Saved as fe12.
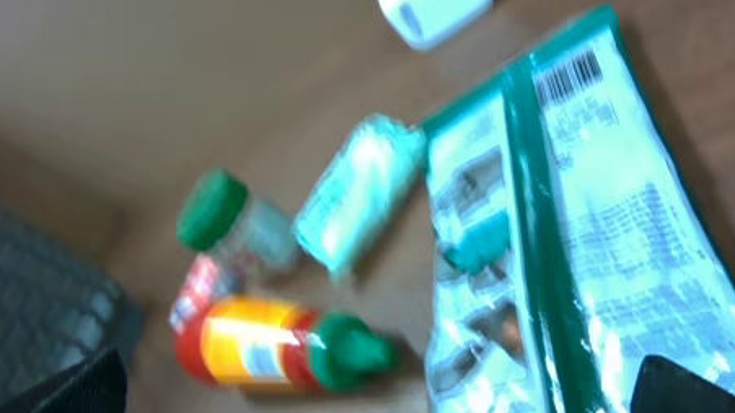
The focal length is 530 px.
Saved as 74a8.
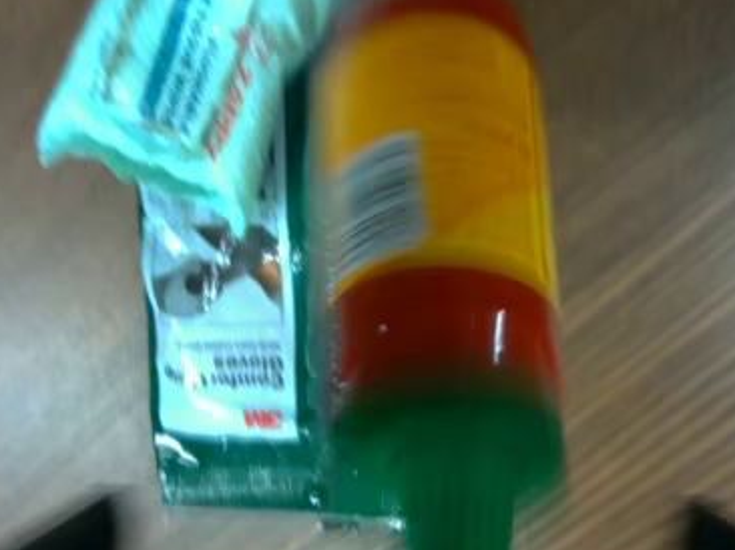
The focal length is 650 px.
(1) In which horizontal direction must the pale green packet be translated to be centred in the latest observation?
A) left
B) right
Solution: B)
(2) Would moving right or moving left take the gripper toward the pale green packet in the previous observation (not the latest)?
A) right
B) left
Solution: A)
